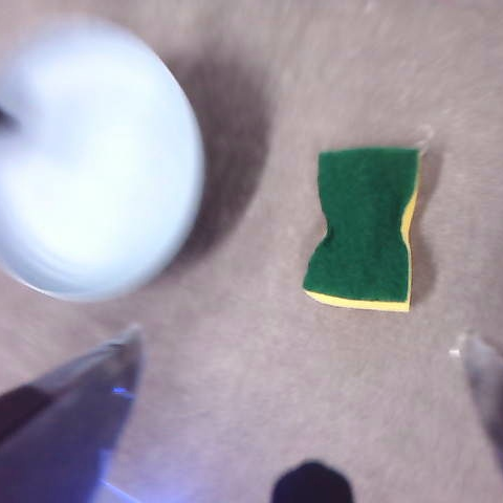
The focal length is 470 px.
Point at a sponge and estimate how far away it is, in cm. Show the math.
Position in the image: (365, 227)
Endpoints: (355, 307), (367, 146)
Apparent size = sqrt((367 - 355)^2 + (307 - 146)^2) = 161 px
Actual size: about 10.4 cm
Distance = focal length * actual size / apparent size = 470 * 10.4 / 161 = 30.4 cm
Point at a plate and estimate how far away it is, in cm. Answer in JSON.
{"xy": [77, 157], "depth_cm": 42.6}
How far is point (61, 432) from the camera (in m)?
0.084
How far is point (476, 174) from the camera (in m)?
0.312
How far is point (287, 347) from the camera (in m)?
0.329
